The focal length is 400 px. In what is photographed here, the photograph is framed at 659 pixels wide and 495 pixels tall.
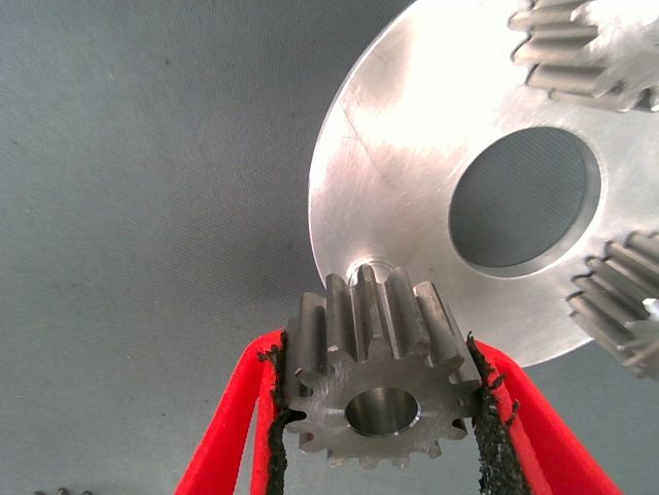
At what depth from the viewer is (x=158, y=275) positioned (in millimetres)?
135

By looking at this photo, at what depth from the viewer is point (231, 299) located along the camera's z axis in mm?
142

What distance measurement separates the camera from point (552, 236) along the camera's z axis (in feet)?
0.474

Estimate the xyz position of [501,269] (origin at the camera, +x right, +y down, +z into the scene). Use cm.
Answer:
(6.0, 0.6, 14.6)

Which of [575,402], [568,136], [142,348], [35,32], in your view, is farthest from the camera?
[575,402]

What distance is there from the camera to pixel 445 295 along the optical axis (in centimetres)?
14.3

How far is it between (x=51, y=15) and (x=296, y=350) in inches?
4.05

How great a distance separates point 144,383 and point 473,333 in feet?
0.420

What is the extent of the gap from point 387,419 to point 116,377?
0.116 meters

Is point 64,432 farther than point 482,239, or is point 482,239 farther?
point 64,432

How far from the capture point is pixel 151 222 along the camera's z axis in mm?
126

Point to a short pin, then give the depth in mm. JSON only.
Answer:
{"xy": [368, 273], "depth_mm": 93}

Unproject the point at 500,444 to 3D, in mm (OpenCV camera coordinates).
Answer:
(30, 35, 72)

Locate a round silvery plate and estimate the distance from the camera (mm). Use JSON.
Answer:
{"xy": [412, 165], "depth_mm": 120}

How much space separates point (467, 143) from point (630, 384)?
6.02 inches

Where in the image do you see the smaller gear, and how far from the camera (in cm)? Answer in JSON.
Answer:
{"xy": [376, 384], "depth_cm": 7.8}

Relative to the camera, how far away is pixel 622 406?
194 mm

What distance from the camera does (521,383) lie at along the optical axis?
76 mm

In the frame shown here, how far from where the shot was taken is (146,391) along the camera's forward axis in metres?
0.157
